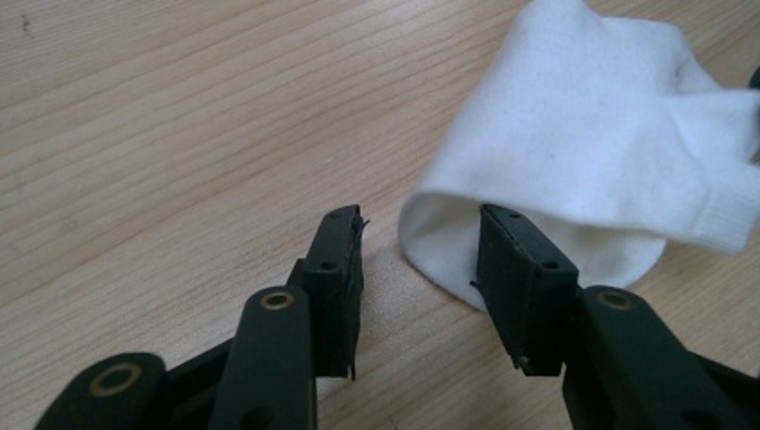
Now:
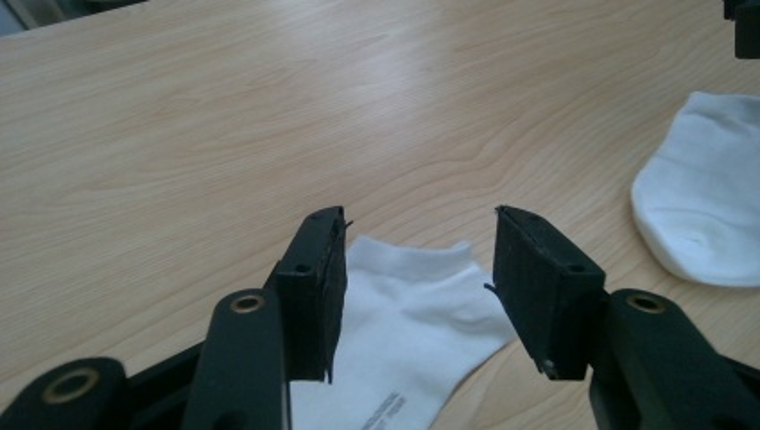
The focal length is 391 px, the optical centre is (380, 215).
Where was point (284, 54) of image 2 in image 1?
out of view
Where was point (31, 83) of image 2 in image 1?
out of view
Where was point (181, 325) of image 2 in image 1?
[282, 31]
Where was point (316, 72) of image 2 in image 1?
out of view
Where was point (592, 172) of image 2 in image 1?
out of view
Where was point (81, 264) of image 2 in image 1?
out of view
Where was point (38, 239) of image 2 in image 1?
out of view
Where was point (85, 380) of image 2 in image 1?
on the gripper
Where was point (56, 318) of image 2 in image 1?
[127, 23]
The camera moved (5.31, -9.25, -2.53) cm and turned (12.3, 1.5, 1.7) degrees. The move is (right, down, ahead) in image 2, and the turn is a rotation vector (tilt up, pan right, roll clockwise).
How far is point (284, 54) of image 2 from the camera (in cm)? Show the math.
Match in image 1: out of view, so can't triangulate
Estimated depth: about 32.9 cm
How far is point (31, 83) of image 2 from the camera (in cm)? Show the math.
Match in image 1: out of view, so can't triangulate
Estimated depth: about 30.9 cm
